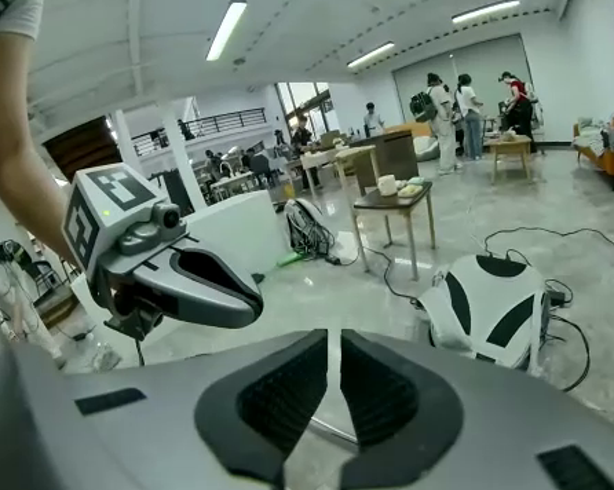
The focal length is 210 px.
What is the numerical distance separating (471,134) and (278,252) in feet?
12.58

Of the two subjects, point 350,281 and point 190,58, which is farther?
point 190,58

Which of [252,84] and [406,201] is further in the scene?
[252,84]

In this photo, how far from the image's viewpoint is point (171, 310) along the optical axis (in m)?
0.15

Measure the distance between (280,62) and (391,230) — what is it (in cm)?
414.8

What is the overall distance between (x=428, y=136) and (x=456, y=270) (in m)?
4.71

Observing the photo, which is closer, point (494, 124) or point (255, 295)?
point (255, 295)

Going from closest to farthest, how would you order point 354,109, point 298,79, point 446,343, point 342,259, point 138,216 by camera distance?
point 138,216, point 446,343, point 342,259, point 298,79, point 354,109

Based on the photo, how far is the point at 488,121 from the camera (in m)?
2.91

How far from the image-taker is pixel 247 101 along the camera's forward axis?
4703mm

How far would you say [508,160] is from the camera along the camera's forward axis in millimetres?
2278

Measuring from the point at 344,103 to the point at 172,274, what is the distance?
19.075 feet

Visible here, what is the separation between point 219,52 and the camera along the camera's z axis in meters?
2.09

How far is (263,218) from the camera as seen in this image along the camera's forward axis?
155.5 cm

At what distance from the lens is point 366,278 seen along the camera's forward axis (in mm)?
1149

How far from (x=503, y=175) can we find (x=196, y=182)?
14.921 ft

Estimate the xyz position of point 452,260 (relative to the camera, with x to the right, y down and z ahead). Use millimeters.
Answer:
(795, 102, 989)

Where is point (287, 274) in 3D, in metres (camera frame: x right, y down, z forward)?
(-0.143, 0.211, 1.484)

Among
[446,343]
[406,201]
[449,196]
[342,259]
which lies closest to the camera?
[446,343]

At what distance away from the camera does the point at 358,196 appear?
282.5cm

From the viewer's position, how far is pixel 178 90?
3010 millimetres

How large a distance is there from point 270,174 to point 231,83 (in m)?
2.14

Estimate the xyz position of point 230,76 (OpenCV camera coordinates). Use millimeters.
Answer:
(-1605, -3277, 3284)
